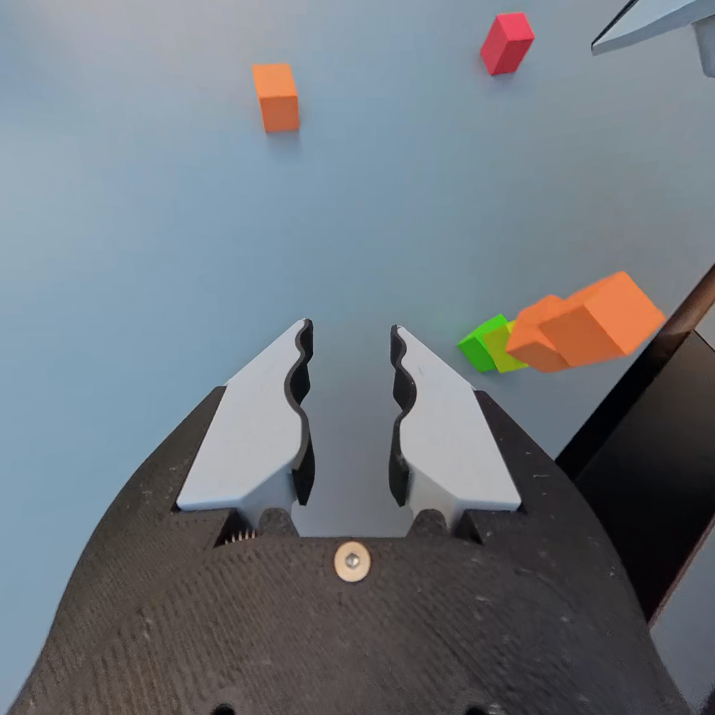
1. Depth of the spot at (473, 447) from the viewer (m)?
0.075
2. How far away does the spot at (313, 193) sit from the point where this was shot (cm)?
21.8
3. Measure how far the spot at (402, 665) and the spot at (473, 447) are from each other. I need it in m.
0.046
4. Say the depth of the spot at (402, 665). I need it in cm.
4.0
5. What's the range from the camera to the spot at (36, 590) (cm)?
15.6
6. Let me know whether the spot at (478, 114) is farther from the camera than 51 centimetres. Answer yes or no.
no
